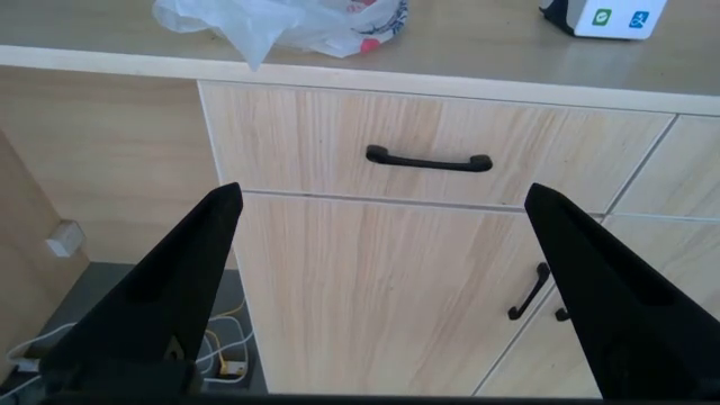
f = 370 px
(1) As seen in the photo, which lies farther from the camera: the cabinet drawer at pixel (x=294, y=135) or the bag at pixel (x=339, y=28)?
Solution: The cabinet drawer
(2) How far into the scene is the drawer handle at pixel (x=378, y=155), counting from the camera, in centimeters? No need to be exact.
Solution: 37 centimeters
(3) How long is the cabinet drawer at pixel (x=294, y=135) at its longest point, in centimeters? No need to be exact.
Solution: 42 centimeters
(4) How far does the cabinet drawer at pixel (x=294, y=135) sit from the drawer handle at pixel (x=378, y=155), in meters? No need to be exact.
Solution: 0.09 meters
